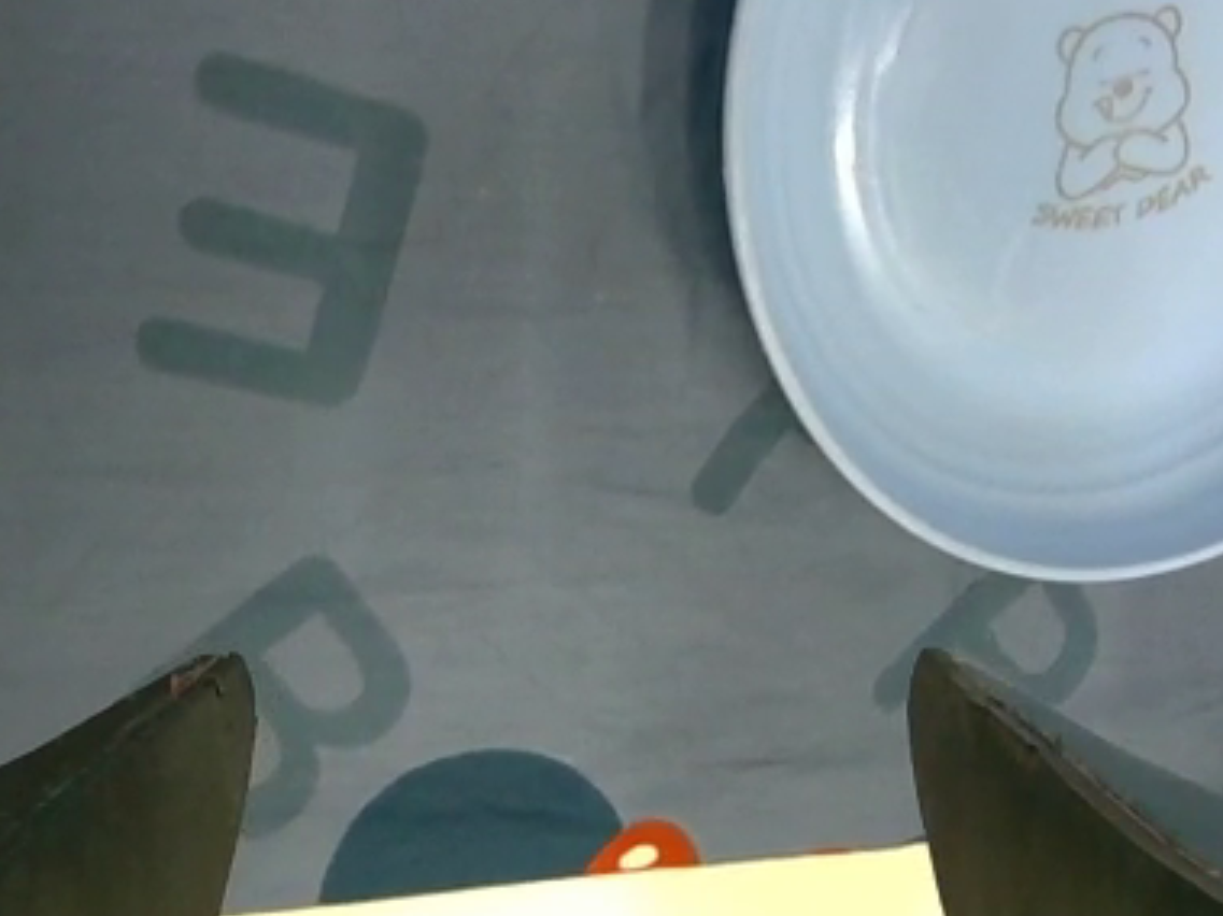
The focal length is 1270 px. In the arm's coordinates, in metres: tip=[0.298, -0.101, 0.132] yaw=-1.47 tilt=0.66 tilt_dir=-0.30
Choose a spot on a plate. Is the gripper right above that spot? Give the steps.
Plate: at (1150, 133)
Spot straight below the gripper: (419, 476)
Offset right in the picture: about 0.160 m
Offset up in the picture: about 0.065 m
Picture right, in the arm's axes = (cos(yaw), sin(yaw)) = (cos(-1.47), sin(-1.47)) = (0.101, -0.995)
Picture up, in the arm's axes = (-sin(yaw), cos(yaw)) = (0.995, 0.101)
Move = offset right * picture right + offset up * picture up = 0.160 * (0.101, -0.995) + 0.065 * (0.995, 0.101) = (0.081, -0.153) m
Target = tip + move = (0.298, -0.101) + (0.081, -0.153) = (0.379, -0.254) m
Distance to move = sqrt(0.081^2 + (-0.153)^2) = 0.173 m
Lined up (within 0.02 m)? 0.173 >= 0.02, so no
